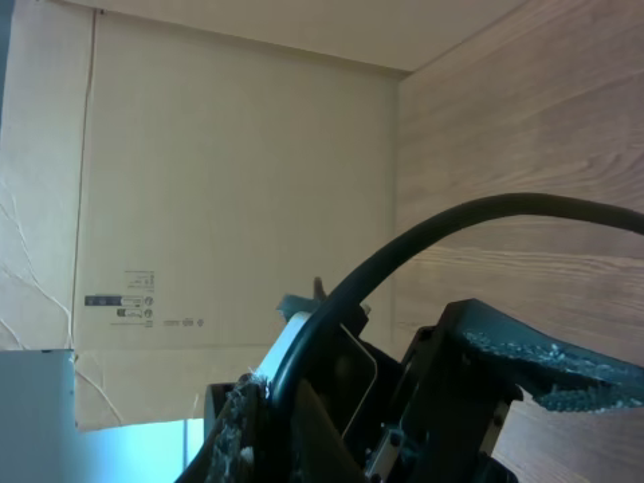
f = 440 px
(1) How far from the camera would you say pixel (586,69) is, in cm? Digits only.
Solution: 58.7
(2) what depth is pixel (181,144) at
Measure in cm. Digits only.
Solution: 84.9
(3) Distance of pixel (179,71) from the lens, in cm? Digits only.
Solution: 84.3
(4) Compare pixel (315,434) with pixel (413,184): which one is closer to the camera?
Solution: pixel (315,434)
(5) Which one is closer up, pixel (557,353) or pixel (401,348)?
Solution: pixel (557,353)
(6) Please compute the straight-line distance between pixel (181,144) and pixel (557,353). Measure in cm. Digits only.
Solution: 80.7
